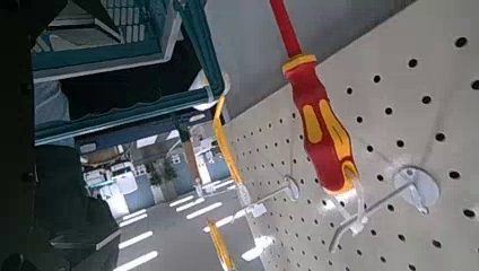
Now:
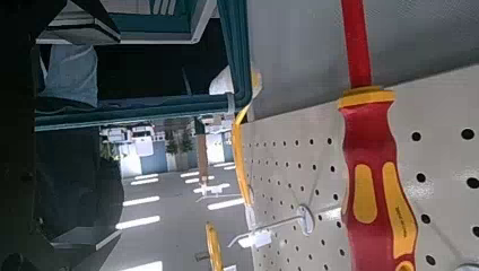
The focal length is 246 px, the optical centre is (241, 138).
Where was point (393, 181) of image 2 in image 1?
[328, 111]
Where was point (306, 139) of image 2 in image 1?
[276, 120]
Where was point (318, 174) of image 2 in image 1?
[292, 145]
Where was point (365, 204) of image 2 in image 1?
[314, 130]
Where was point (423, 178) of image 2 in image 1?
[360, 119]
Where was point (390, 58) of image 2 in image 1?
[322, 41]
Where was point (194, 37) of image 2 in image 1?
[166, 56]
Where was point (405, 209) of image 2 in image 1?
[338, 126]
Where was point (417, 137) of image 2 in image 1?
[350, 91]
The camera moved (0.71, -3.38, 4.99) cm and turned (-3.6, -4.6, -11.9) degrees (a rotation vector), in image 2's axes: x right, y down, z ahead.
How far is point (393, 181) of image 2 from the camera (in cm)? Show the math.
Match in image 1: (328, 111)
Lens distortion: small
Without the rotation = (328, 111) rotated by (3.6, 4.6, 11.9) degrees = (357, 116)
Parallax in y = 116 − 181 = -65 px
Pixels from centre = 116 − 138 = -22 px
Depth = (focal length × move down − pixels from centre × move ahead) / parallax = (246 × (-3.38) − (-22) × 4.99) / (-65) = (-831.48 − (-109.78)) / (-65) = -721.7 / (-65) = 11.1 cm
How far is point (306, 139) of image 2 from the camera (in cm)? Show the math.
Match in image 1: (276, 120)
Lens distortion: small
Without the rotation = (276, 120) rotated by (3.6, 4.6, 11.9) degrees = (301, 114)
Parallax in y = 114 − 139 = -25 px
Pixels from centre = 114 − 138 = -24 px
Depth = (focal length × move down − pixels from centre × move ahead) / parallax = (246 × (-3.38) − (-24) × 4.99) / (-25) = (-831.48 − (-119.76)) / (-25) = -711.72 / (-25) = 28.5 cm
